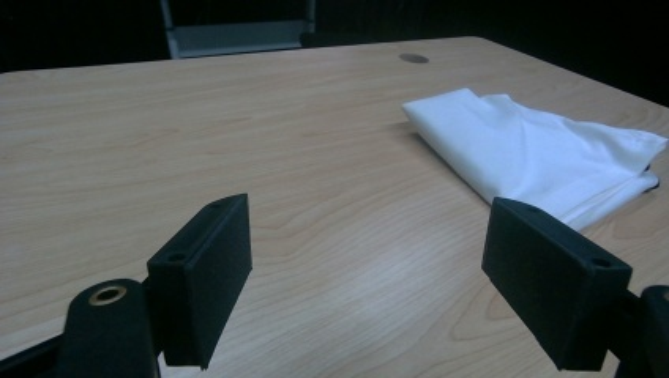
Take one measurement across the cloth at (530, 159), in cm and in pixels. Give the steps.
True span ≈ 20.4 cm
Edges: (416, 129), (646, 190)
Apparent span = √((646 - 416)² + (190 - 129)²) = 238 px
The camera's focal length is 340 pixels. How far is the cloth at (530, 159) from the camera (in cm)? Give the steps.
Distance = focal length · true span / apparent span = 340 · 20.4 / 238 = 29.1 cm
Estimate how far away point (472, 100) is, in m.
0.354
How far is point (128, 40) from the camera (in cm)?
165.1
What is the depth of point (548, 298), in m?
0.075
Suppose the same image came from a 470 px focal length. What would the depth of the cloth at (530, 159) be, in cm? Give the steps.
Distance = focal length · true span / apparent span = 470 · 20.4 / 238 = 40.3 cm
